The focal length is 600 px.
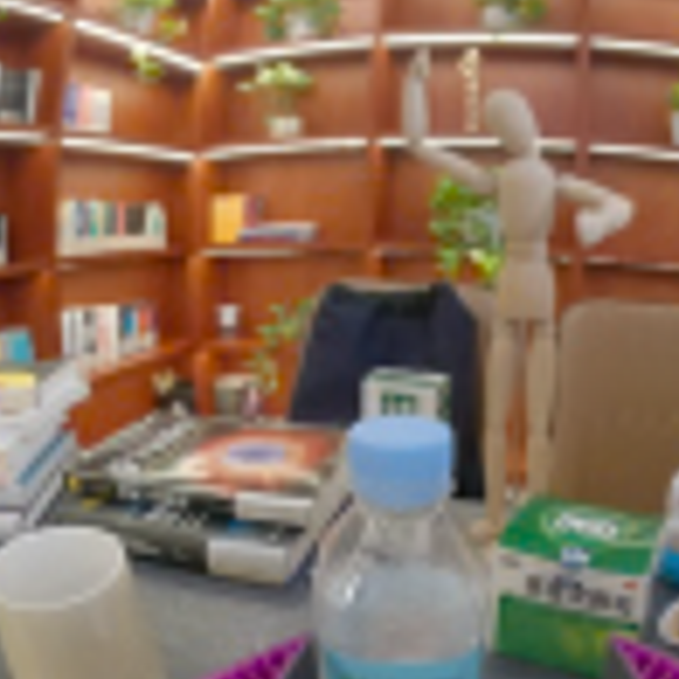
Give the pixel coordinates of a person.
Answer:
(509,232)

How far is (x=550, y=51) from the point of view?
2.337m

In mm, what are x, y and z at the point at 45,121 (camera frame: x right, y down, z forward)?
(-1132, -826, 1954)

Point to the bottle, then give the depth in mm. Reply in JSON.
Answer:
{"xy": [405, 647], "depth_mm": 142}

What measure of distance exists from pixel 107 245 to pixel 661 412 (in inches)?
90.65

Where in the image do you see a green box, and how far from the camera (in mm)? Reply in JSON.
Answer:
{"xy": [578, 571], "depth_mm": 278}

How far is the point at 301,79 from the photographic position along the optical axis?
262.7cm

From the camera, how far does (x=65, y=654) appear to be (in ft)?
0.738

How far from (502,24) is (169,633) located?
2.594 metres

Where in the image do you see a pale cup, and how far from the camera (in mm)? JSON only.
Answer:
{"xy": [65, 620], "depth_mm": 225}

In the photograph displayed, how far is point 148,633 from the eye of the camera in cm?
27.6

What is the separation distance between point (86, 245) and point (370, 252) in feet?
4.072

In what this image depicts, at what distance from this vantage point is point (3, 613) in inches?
8.68

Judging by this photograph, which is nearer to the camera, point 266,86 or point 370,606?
point 370,606

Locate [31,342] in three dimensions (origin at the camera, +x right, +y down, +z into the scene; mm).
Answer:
(-1200, -18, 2113)

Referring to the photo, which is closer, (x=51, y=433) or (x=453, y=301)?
(x=51, y=433)

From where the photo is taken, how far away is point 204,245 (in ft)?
9.756

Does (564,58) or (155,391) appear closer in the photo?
(564,58)

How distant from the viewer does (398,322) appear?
112.1cm

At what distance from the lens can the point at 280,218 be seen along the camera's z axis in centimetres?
296.7

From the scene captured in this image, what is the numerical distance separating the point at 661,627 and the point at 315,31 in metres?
2.821
